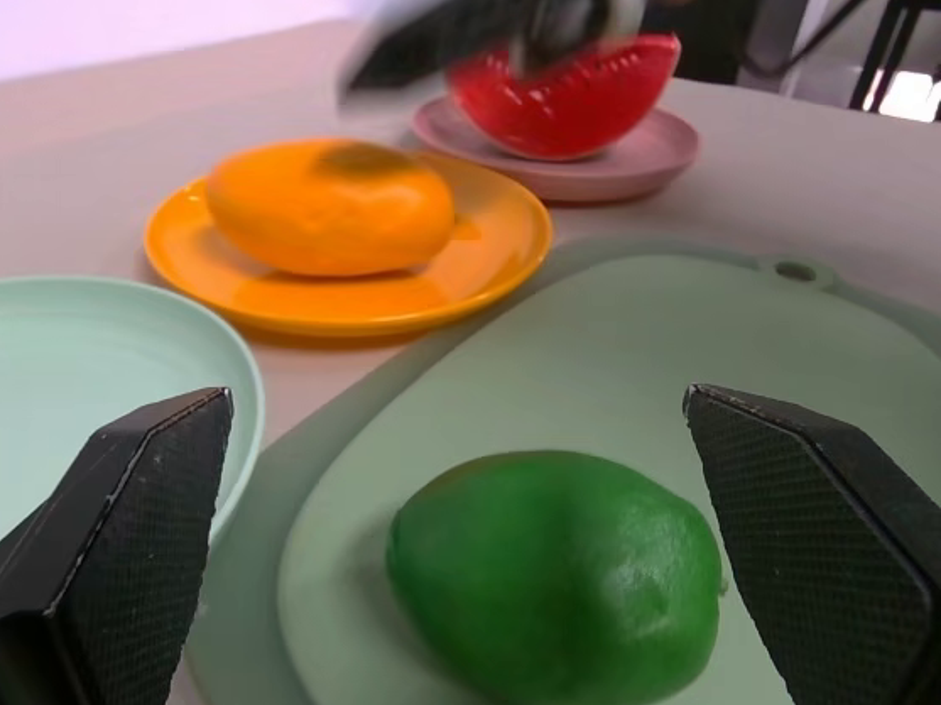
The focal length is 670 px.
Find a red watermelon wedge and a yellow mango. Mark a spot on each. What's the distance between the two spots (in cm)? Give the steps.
Red watermelon wedge: pixel (571, 95), depth ≈ 41.7 cm
Yellow mango: pixel (330, 207), depth ≈ 28.2 cm
Offset across the image ≈ 17.0 cm
Depth offset = 41.7 − 28.2 = 13.5 cm
Distance = √(offset across the image² + depth offset²) = √(17.0² + 13.5²) = 21.7 cm
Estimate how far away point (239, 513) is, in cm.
19.7
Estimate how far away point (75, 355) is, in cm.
25.7
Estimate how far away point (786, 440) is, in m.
0.08
